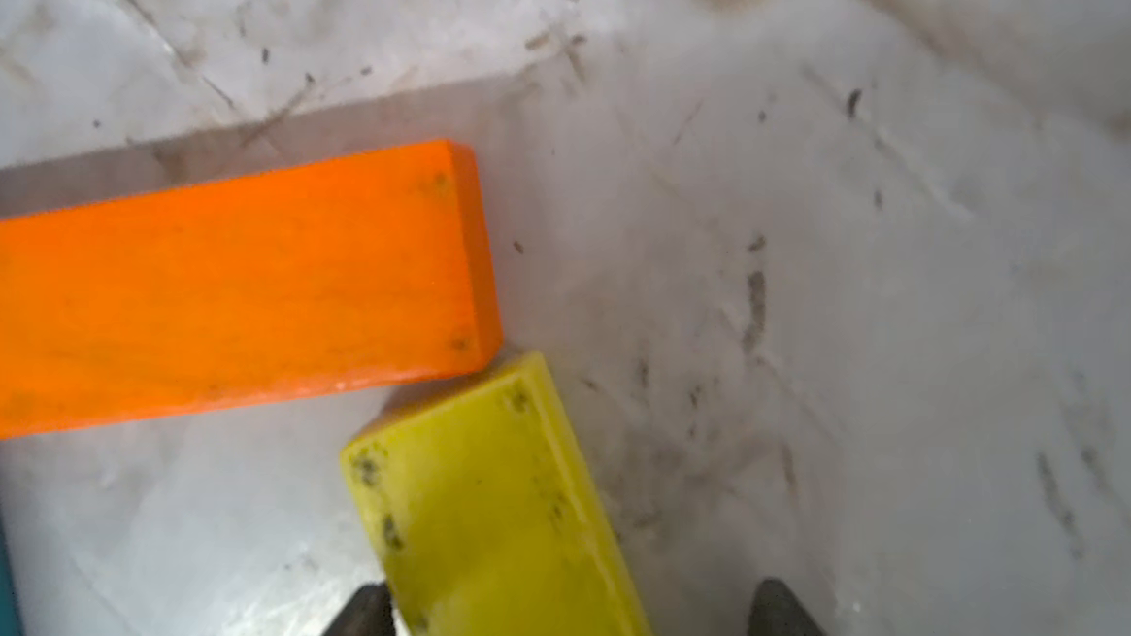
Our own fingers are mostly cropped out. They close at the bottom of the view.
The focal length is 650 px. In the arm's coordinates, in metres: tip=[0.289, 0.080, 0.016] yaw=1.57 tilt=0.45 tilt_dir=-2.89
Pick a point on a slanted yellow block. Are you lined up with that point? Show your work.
Slanted yellow block: at (521, 580)
Spot straight below the gripper: (577, 620)
Offset right in the image ≈ -0.007 m
Offset up in the image ≈ 0.010 m
Image right, in the arm's axes = (cos(yaw), sin(yaw)) = (cos(1.57), sin(1.57)) = (0.001, 1.000)
Image up, in the arm's axes = (-sin(yaw), cos(yaw)) = (-1.000, 0.001)
Move = offset right × image right + offset up × image up = -0.007 × (0.001, 1.000) + 0.010 × (-1.000, 0.001) = (-0.010, -0.007) m
Target = tip + move = (0.289, 0.080) + (-0.010, -0.007) = (0.279, 0.073) m
Distance to move = √((-0.010)² + (-0.007)²) = 0.012 m
Lined up (within 0.02 m)? 0.012 < 0.02, so yes
